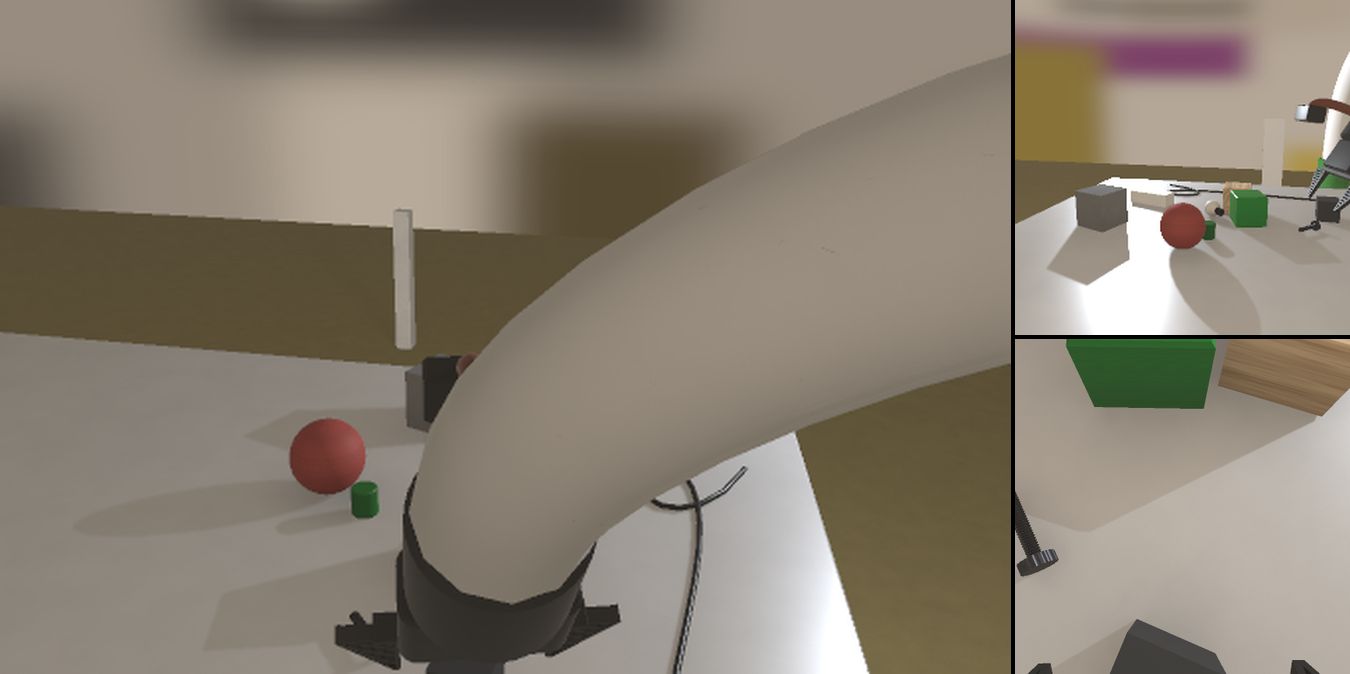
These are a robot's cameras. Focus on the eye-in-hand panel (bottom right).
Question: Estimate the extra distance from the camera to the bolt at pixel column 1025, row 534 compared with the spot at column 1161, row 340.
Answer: 1.0in

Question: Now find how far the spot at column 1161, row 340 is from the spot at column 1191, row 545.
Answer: 2.9in

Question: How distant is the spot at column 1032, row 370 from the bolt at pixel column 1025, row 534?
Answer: 2.8in

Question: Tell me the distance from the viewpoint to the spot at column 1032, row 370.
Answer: 6.2in

